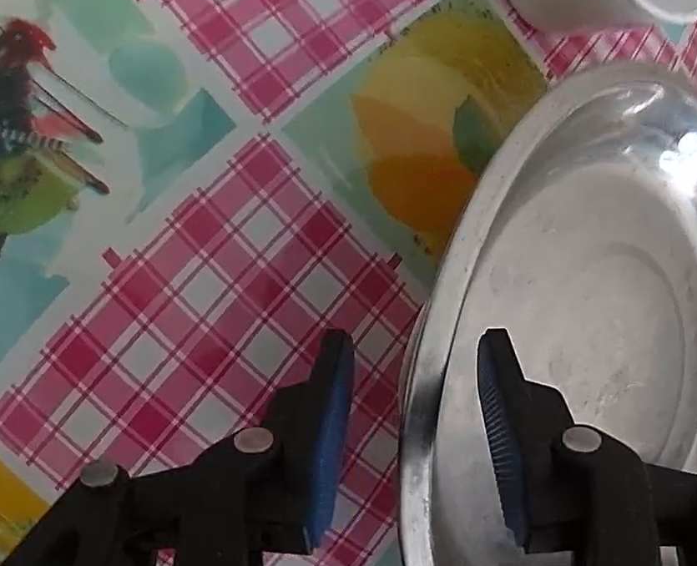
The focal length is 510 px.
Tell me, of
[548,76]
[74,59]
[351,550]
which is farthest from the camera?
[548,76]

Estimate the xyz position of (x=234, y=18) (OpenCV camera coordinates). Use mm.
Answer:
(-39, -84, 148)

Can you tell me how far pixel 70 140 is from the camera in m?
0.128

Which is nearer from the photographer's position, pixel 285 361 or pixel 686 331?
pixel 285 361

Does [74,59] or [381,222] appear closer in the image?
[74,59]

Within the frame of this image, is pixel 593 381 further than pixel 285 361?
Yes

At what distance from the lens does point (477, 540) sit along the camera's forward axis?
0.153 metres

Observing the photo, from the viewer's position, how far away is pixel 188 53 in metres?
0.142

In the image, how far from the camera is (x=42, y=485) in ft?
0.395

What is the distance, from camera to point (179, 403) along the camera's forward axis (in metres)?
0.139

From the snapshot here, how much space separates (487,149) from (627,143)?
0.181ft

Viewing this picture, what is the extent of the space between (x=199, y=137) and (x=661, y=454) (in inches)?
9.13

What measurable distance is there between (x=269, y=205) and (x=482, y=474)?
0.358 feet

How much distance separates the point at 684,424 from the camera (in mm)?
203

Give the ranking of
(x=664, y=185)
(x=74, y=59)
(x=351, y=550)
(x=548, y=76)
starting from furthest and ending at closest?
(x=548, y=76), (x=664, y=185), (x=351, y=550), (x=74, y=59)

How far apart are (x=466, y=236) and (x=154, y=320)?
88 millimetres

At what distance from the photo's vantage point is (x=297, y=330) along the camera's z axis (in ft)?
0.515

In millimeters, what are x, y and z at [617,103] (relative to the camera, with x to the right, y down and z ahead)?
(87, -57, 142)

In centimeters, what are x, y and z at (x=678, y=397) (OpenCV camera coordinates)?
(15.1, 5.9, 20.1)

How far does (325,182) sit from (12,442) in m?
0.126

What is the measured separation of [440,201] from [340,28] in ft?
0.235

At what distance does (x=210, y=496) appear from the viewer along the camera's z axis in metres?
0.070

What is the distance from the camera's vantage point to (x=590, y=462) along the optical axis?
0.228 feet
